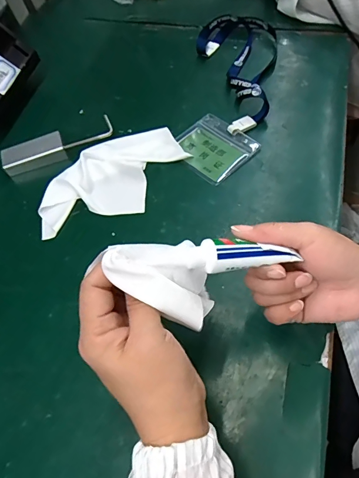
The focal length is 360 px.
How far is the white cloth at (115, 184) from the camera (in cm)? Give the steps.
Edges: (42, 196), (191, 155)
Physical size ≈ 18.9 cm
Size in the image = sqrt((191 - 42)^2 + (196 - 155)^2) = 155 px
Depth = focal length * physical size / size in the image = 360 * 18.9 / 155 = 43.9 cm
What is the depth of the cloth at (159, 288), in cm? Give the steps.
Edges: (105, 249), (213, 306)
Physical size ≈ 8.6 cm
Size in the image = sqrt((213 - 105)^2 + (306 - 249)^2) = 122 px
Depth = focal length * physical size / size in the image = 360 * 8.6 / 122 = 25.4 cm
